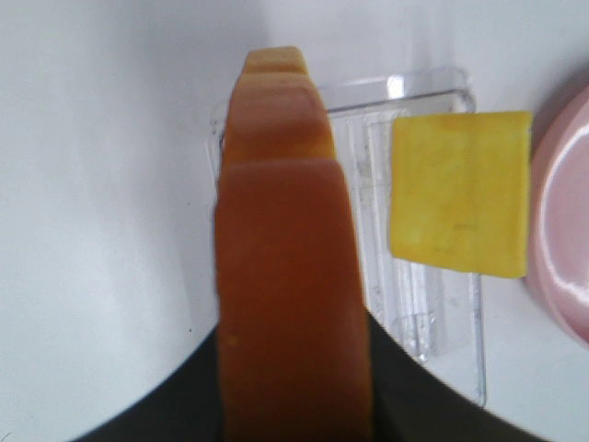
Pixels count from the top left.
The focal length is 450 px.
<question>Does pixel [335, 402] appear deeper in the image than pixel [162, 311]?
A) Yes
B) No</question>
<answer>B)</answer>
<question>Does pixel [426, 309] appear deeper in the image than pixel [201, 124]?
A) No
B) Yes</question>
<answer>B)</answer>
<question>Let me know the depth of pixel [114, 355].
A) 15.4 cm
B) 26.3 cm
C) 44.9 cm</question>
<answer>B)</answer>
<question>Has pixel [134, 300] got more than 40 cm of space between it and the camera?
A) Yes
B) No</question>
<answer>B)</answer>
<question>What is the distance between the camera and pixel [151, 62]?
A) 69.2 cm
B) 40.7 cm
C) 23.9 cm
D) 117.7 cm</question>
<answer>C)</answer>
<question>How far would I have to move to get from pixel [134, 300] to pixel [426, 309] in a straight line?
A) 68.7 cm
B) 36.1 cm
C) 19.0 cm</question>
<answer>C)</answer>
